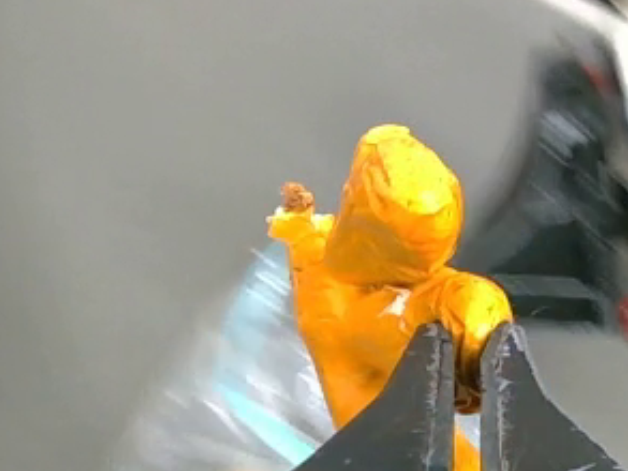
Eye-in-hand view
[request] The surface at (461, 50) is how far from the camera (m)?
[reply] 0.529
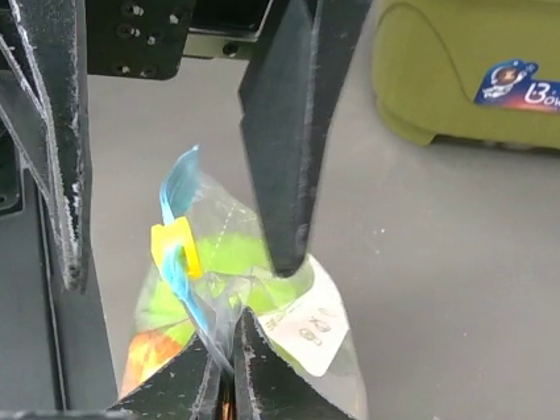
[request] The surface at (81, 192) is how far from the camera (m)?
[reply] 0.116
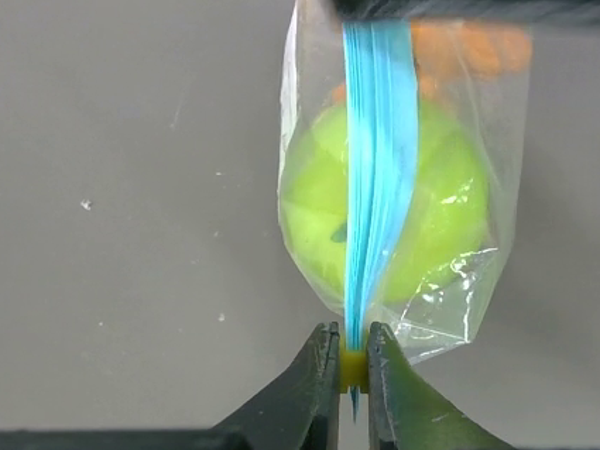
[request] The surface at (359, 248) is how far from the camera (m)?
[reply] 0.144
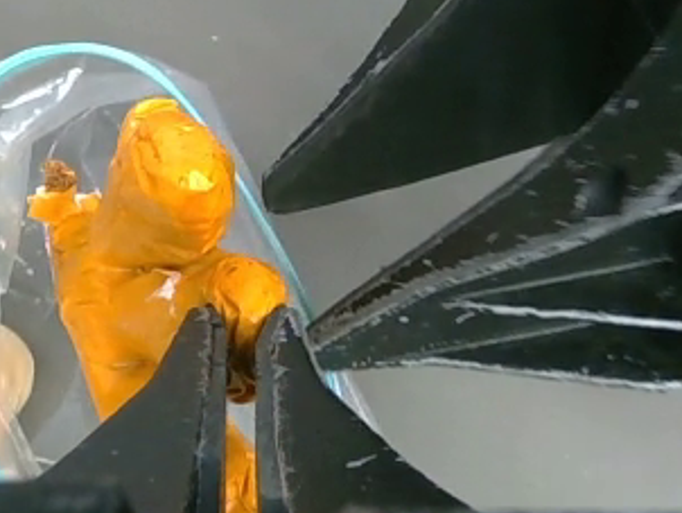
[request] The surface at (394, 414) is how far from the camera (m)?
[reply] 0.305
